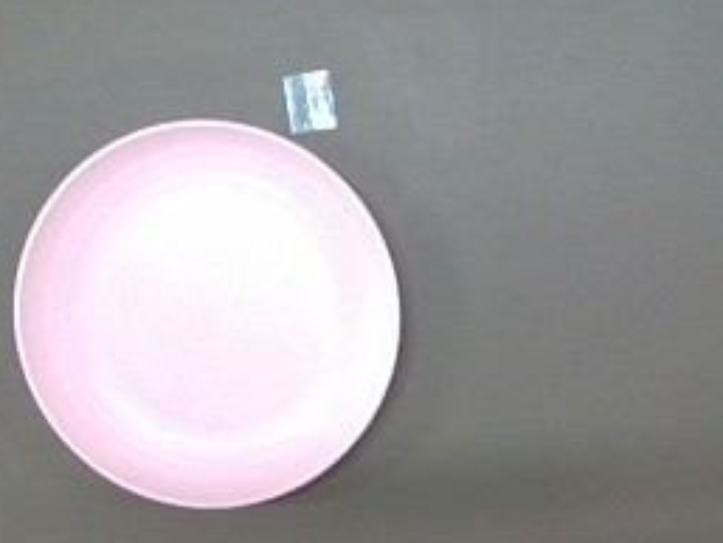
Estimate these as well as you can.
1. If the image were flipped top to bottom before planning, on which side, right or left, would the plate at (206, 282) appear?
left
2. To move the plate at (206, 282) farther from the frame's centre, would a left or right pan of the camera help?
right
